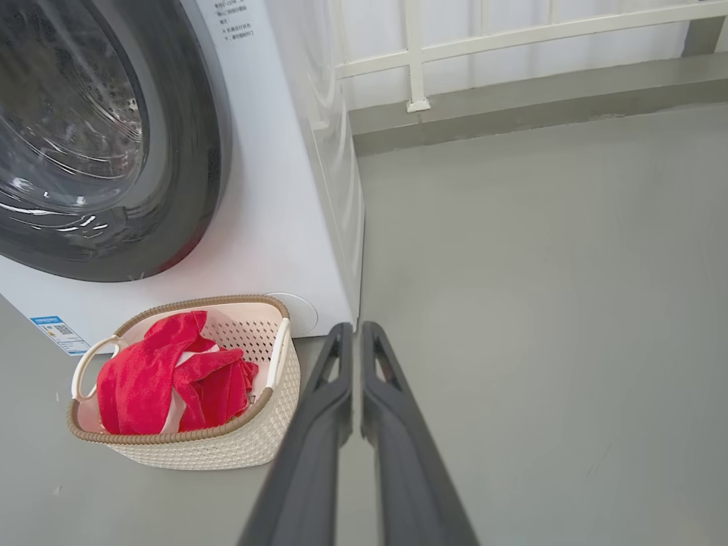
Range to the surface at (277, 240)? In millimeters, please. I'd estimate 528 mm.
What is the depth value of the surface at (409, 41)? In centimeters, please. Maybe 126.2 cm.
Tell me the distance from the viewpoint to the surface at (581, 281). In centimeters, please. It's about 69.5 cm away.
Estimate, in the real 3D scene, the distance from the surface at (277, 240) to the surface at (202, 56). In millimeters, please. I'd say 235 mm.
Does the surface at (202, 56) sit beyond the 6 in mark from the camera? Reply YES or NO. YES
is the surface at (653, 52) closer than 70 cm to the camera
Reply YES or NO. NO
